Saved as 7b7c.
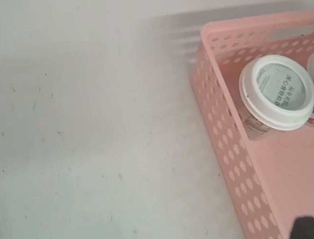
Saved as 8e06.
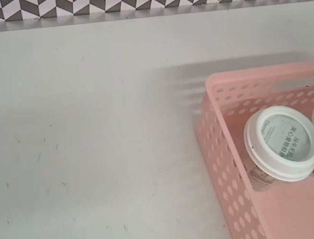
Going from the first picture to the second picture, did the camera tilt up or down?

Up.

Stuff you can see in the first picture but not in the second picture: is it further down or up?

Down.

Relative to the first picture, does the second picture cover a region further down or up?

Up.

